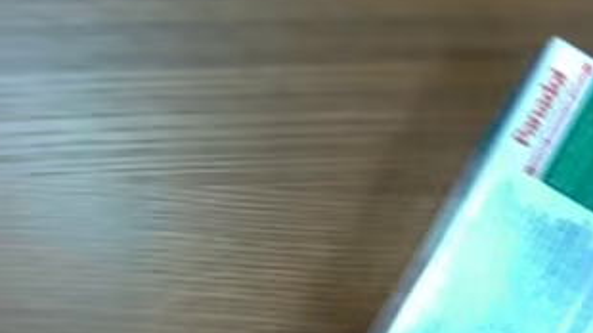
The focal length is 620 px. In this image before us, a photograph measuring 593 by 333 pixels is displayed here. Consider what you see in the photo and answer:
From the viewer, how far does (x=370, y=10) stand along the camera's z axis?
19.1 centimetres

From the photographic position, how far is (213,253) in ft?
0.63

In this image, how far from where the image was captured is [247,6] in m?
0.19

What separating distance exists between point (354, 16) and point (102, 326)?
122 mm

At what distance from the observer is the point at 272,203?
0.19 m

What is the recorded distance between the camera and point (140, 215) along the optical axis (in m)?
0.19

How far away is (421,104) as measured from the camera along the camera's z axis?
18.9 centimetres

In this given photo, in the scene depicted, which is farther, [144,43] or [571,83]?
[144,43]

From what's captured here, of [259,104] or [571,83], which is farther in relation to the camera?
[259,104]

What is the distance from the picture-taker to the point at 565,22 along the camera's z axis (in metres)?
0.19

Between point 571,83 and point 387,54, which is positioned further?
point 387,54

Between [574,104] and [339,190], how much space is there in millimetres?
71

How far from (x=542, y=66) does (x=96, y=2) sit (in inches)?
5.19

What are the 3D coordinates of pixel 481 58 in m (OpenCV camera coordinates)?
(0.056, -0.033, 0.188)

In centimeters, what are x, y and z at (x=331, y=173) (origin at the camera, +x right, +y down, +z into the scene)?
(1.1, 0.2, 19.0)

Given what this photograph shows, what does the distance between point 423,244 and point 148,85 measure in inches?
3.79

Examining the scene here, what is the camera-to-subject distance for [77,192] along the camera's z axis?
0.638ft

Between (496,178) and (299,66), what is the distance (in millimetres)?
69

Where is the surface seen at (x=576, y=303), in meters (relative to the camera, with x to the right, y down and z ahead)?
(0.073, 0.036, 0.156)

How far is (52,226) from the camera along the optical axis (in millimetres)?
194
